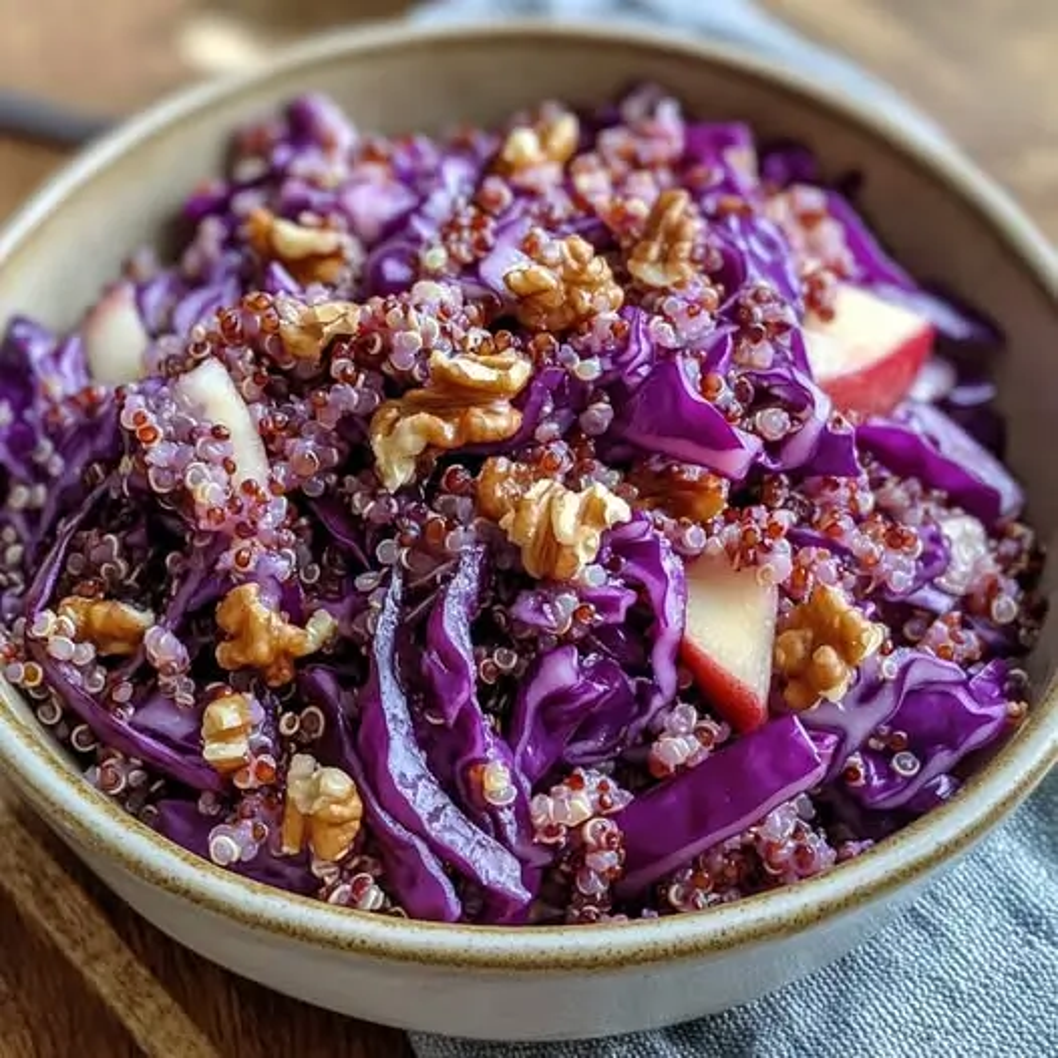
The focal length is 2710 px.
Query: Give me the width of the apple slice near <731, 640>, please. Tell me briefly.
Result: For the apple slice near <731, 640>, the width is 1.5 cm.
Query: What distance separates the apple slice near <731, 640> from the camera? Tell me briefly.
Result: From the viewpoint of this photo, the apple slice near <731, 640> is 42.3 cm away.
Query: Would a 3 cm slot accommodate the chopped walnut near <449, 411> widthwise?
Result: yep
